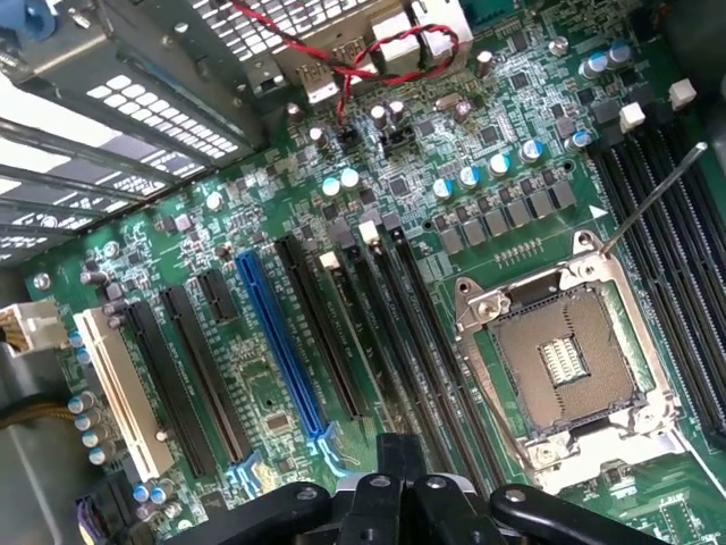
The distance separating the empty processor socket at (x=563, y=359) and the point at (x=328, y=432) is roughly 11.2 centimeters.
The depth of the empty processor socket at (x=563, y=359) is 20.1 centimeters.
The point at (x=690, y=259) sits 19.1 centimeters from the camera.
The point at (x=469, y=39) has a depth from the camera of 17.1 centimeters.
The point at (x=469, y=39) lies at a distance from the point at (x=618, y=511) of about 21.6 centimeters.
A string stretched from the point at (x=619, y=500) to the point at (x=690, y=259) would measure 11.3 centimeters.
